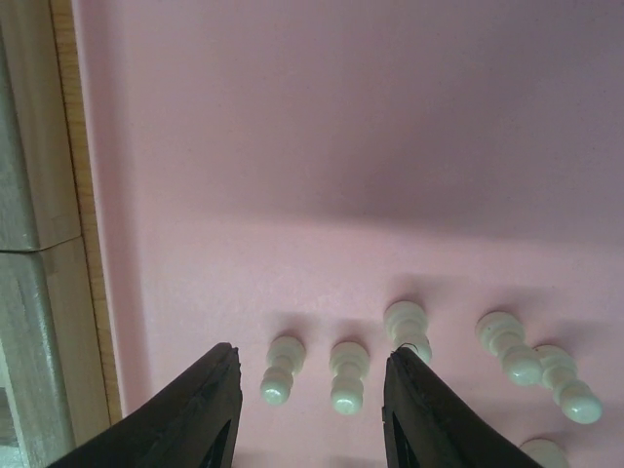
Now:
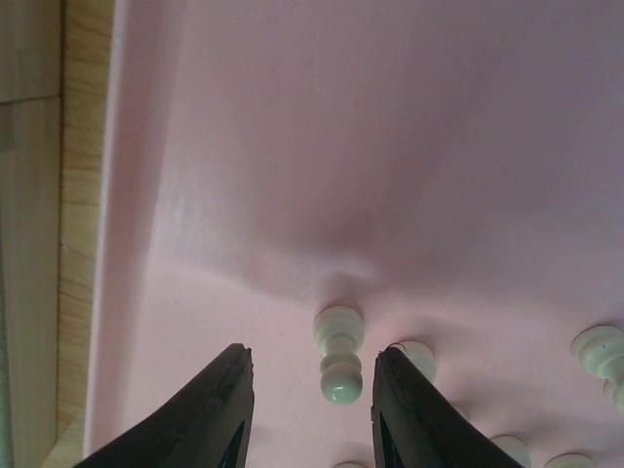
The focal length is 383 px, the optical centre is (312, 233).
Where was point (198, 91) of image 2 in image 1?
[151, 214]
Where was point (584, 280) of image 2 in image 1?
[458, 278]
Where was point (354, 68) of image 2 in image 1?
[235, 177]
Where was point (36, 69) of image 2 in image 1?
[64, 225]
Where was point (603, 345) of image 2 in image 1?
[493, 328]
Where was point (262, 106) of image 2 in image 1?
[189, 213]
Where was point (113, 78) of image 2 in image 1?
[101, 219]
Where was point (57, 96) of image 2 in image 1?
[80, 236]
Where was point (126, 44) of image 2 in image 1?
[104, 200]
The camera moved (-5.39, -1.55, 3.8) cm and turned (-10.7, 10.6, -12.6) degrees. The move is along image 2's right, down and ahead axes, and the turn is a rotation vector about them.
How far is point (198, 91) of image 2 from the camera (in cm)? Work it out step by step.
In image 1: (151, 214)
Lens distortion: small
Corrected for the turn = (151, 214) rotated by (10.7, -10.6, 12.6) degrees = (69, 86)
Disparity in x = 69 - 198 = -129 px
Pixels from centre = 69 - 312 = -243 px
Depth = (focal length * move right - pixels from centre * move ahead) / disparity = (383 * (-5.39) - (-243) * 3.8) / (-129) = (-2064.37 - (-923.4)) / (-129) = -1140.97 / (-129) = 8.8 cm
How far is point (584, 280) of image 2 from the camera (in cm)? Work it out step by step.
In image 1: (458, 278)
Lens distortion: small
Corrected for the turn = (458, 278) rotated by (10.7, -10.6, 12.6) degrees = (376, 228)
Disparity in x = 376 - 584 = -208 px
Pixels from centre = 376 - 312 = 64 px
Depth = (focal length * move right - pixels from centre * move ahead) / disparity = (383 * (-5.39) - 64 * 3.8) / (-208) = (-2064.37 - 243.2) / (-208) = -2307.57 / (-208) = 11.1 cm
